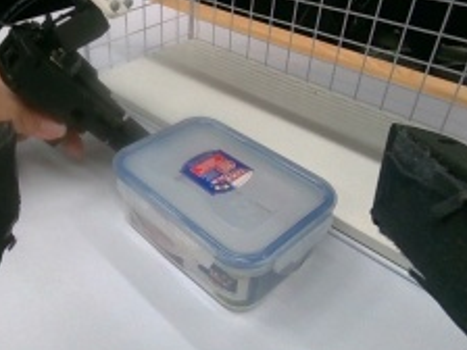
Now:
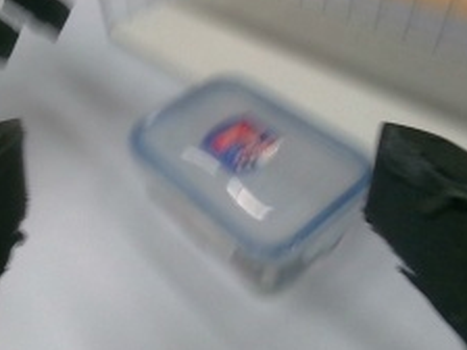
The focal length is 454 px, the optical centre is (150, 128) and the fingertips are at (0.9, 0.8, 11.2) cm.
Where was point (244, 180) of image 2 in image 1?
[222, 198]
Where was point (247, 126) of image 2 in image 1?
[223, 156]
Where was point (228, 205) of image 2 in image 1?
[207, 219]
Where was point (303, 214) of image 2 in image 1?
[273, 230]
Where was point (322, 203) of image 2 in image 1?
[290, 221]
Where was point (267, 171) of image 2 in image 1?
[243, 192]
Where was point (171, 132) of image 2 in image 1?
[155, 157]
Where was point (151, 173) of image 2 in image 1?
[136, 191]
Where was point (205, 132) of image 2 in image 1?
[185, 159]
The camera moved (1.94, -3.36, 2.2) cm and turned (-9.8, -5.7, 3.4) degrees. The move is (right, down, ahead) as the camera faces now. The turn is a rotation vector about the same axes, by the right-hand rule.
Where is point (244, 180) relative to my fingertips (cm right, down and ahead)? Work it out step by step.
Match in image 1: (222, 198)
Lens distortion: small
Without the rotation = (222, 198) rotated by (9.8, 5.7, -3.4) degrees = (270, 115)
Disparity in y = 115 - 180 = -65 px
Pixels from centre = 115 - 128 = -13 px
Depth = (focal length × move down - pixels from centre × move ahead) / disparity = (454 × (-3.36) - (-13) × 2.2) / (-65) = (-1525.44 - (-28.6)) / (-65) = -1496.84 / (-65) = 23.0 cm
Right of the camera = (x - centre x) × depth / focal length = (244 - 150) × 23.0 / 454 = 4.8 cm
Down from the camera = (y - centre y) × depth / focal length = (180 - 128) × 23.0 / 454 = 2.6 cm
Offset = (right, down, depth) - fingertips = (4.8, 2.6, 23.0) - (0.9, 0.8, 11.2) = (3.9, 1.8, 11.8) cm
Is that point where the fingertips would close? no
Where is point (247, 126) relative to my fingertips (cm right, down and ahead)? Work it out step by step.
Match in image 1: (223, 156)
Lens distortion: small
Without the rotation = (223, 156) rotated by (9.8, 5.7, -3.4) degrees = (270, 72)
Disparity in y = 72 - 126 = -54 px
Pixels from centre = 72 - 128 = -56 px
Depth = (focal length × move down - pixels from centre × move ahead) / disparity = (454 × (-3.36) - (-56) × 2.2) / (-54) = (-1525.44 - (-123.2)) / (-54) = -1402.24 / (-54) = 26.0 cm
Right of the camera = (x - centre x) × depth / focal length = (247 - 150) × 26.0 / 454 = 5.6 cm
Down from the camera = (y - centre y) × depth / focal length = (126 - 128) × 26.0 / 454 = -0.1 cm
Offset = (right, down, depth) - fingertips = (5.6, -0.1, 26.0) - (0.9, 0.8, 11.2) = (4.7, -0.9, 14.8) cm
Is that point where the fingertips would close? no
